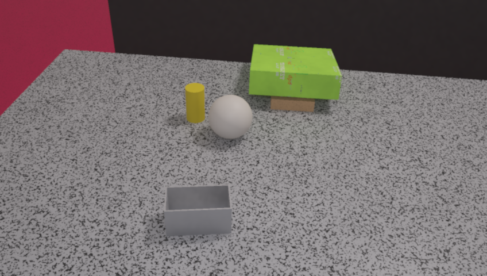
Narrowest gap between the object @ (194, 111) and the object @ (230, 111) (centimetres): 2.4
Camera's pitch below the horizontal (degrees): 36
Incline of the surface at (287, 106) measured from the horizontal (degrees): 90
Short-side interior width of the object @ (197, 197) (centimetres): 3.9
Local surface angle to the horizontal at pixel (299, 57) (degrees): 10
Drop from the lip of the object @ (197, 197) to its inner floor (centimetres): 4.0
